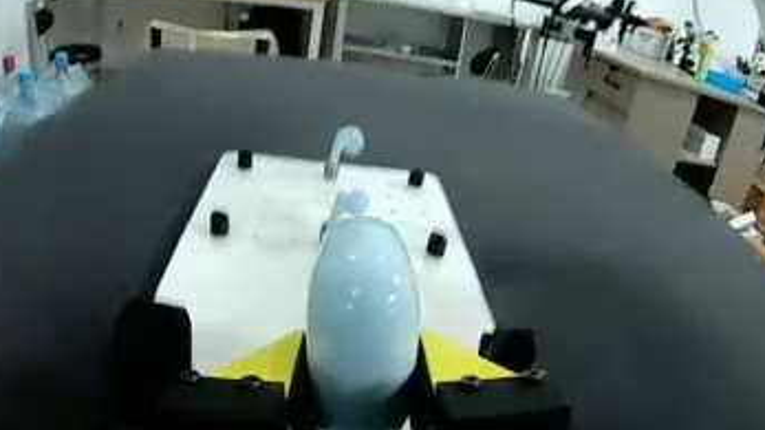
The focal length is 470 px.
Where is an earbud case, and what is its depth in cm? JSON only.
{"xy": [362, 314], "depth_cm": 10.1}
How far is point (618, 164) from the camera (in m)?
0.465
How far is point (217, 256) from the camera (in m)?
0.226
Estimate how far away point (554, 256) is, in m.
0.281
